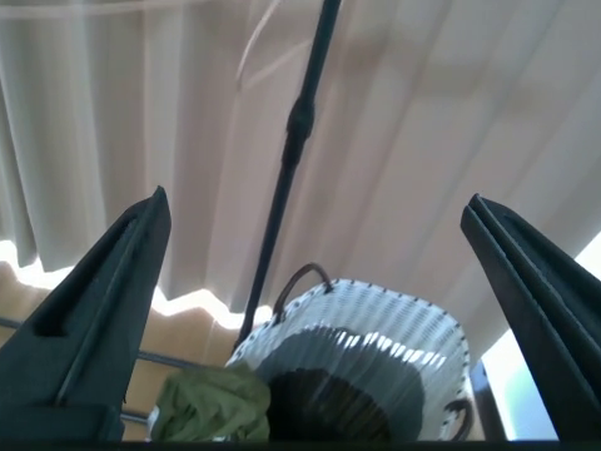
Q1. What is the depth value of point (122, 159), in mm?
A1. 876 mm

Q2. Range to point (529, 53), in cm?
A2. 76.9 cm

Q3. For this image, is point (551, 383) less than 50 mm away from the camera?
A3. No

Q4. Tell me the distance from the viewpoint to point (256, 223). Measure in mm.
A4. 1012 mm

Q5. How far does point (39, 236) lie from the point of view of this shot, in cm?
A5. 99.8 cm

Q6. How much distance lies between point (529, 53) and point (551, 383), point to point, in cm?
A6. 81.6 cm

